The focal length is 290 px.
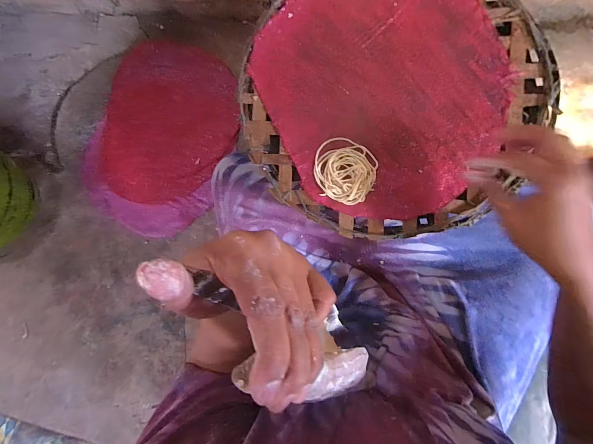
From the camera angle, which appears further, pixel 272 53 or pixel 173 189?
pixel 173 189

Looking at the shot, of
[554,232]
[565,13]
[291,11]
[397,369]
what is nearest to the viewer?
[554,232]

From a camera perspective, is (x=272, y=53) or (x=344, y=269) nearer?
(x=272, y=53)

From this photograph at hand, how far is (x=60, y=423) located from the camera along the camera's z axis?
629mm

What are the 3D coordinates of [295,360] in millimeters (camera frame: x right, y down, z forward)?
(-1, 69, 146)

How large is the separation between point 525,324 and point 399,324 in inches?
6.72

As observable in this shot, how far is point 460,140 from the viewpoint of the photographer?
0.381 meters

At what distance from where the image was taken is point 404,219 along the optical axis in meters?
0.367

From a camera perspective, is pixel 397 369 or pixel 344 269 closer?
pixel 397 369

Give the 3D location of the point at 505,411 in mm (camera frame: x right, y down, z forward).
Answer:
(294, 266, 413)

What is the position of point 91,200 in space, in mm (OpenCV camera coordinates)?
(-478, -50, 684)

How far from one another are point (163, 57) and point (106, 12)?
19.5cm

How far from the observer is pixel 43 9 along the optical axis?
814 millimetres

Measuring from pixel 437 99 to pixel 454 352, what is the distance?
0.346m

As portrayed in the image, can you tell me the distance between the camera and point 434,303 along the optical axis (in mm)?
441

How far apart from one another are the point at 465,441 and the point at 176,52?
93.3 centimetres

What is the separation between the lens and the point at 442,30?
0.402 meters

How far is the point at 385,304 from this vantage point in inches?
17.59

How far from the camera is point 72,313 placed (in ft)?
2.160

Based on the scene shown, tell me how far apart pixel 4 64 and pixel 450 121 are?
3.589ft

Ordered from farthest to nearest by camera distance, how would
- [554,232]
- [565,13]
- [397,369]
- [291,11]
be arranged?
[565,13]
[291,11]
[397,369]
[554,232]

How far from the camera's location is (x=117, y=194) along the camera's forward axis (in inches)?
27.30

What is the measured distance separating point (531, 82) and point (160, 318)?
30.84 inches
